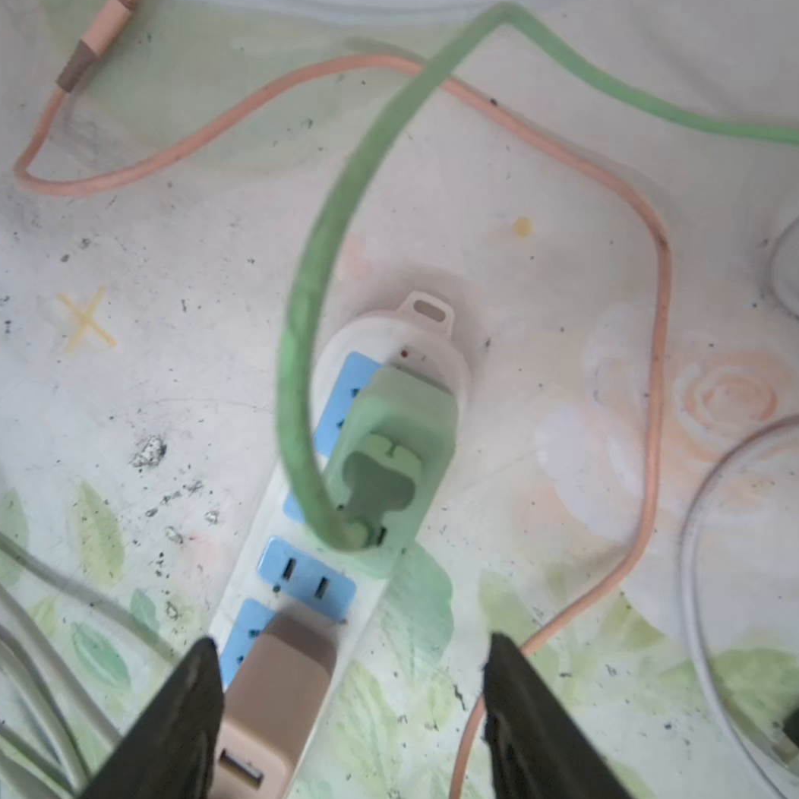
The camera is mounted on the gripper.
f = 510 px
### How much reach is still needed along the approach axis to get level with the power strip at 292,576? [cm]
Around 7 centimetres forward.

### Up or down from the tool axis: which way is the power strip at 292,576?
Move down.

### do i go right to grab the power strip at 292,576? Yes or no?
No

